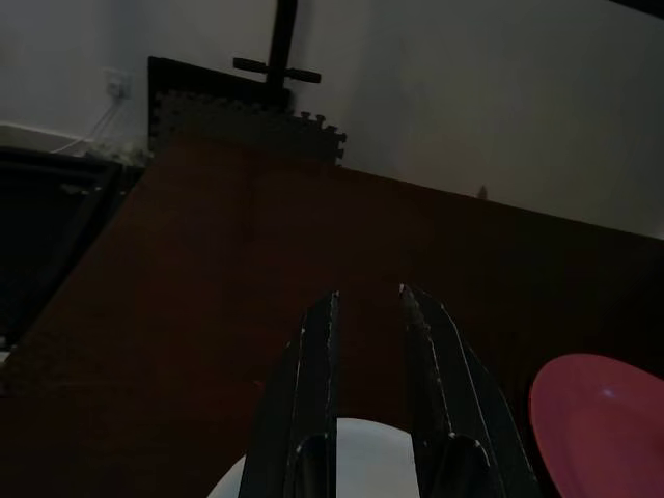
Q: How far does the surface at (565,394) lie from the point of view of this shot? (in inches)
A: 13.2 in.
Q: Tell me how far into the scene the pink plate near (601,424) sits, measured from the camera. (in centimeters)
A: 32.6 cm.
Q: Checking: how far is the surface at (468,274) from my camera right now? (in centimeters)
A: 43.4 cm.
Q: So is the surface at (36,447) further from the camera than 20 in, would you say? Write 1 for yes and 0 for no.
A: 0
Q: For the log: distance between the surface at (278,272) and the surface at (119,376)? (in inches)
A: 6.0 in.
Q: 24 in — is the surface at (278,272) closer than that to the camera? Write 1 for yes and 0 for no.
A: 1
